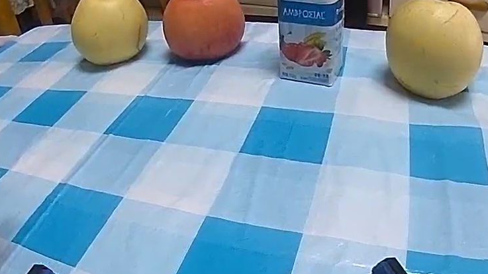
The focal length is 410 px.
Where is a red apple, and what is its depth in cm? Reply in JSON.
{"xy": [204, 22], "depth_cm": 34.5}
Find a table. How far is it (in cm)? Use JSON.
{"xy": [153, 186], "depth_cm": 25.3}
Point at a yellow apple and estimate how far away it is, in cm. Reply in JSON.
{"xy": [108, 26], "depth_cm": 36.5}
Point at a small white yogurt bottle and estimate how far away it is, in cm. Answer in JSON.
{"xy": [310, 1], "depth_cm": 27.9}
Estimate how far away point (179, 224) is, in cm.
22.6
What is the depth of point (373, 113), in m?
0.280
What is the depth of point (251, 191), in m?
0.238
